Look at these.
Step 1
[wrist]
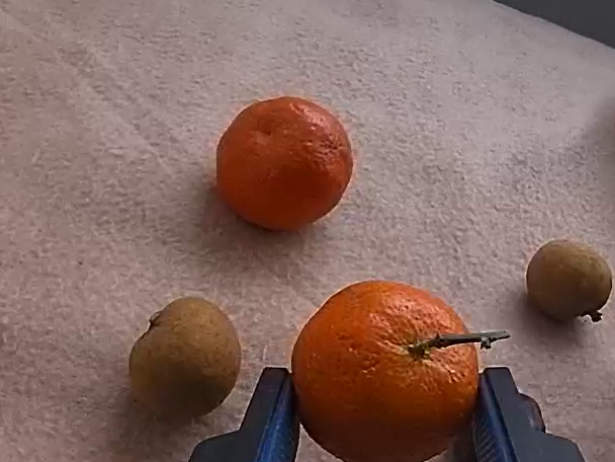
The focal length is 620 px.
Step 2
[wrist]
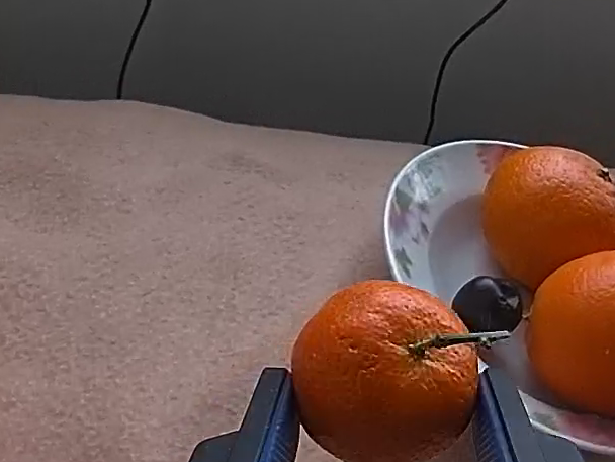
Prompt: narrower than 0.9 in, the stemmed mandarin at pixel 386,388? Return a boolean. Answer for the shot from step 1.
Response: False

